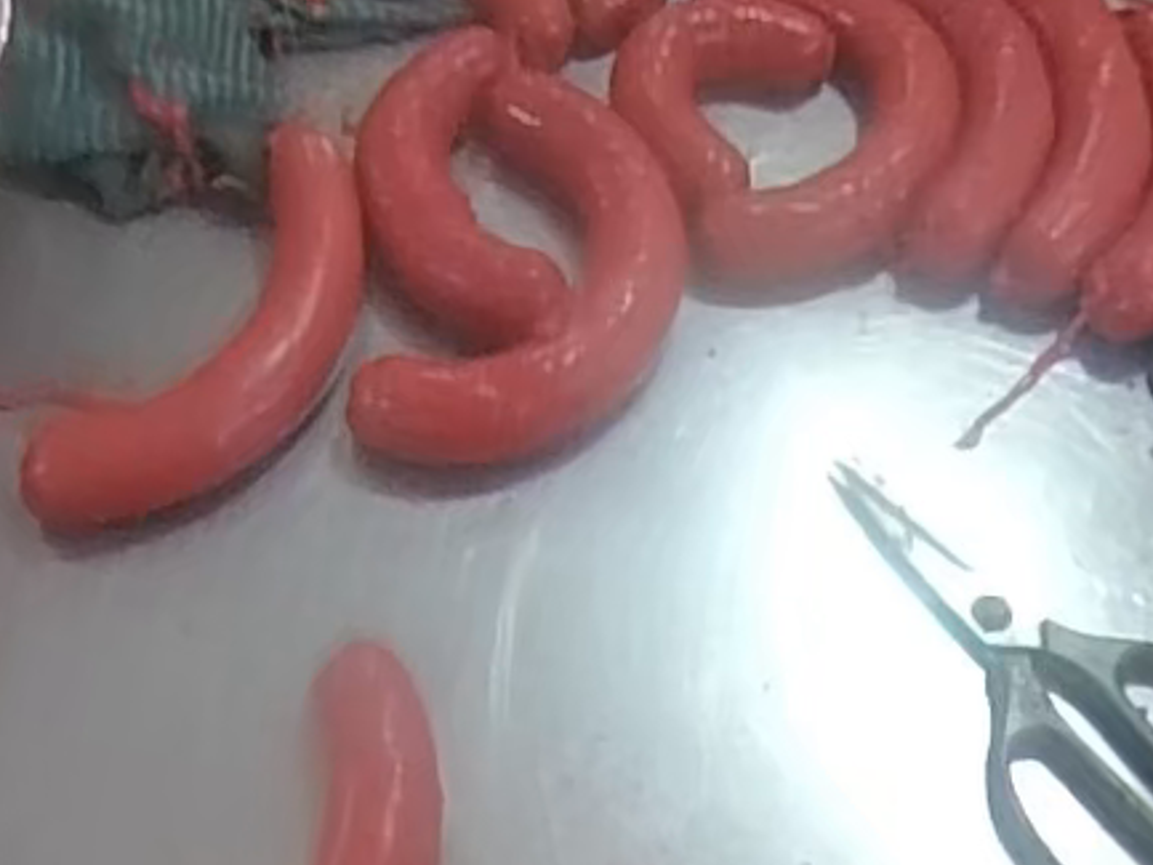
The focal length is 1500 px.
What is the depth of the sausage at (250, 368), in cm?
60.5
